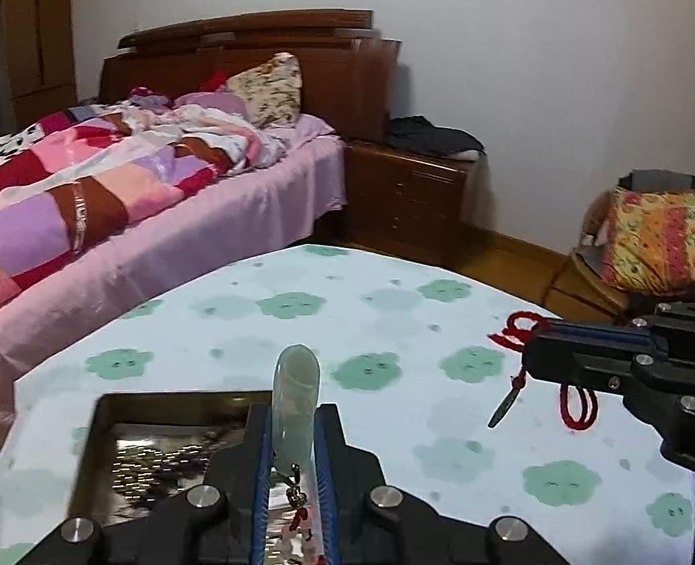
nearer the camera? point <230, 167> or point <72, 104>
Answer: That's point <230, 167>.
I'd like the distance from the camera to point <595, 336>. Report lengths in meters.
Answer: Point <595, 336> sits about 0.13 meters away.
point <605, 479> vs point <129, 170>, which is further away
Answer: Point <129, 170> is the farther one.
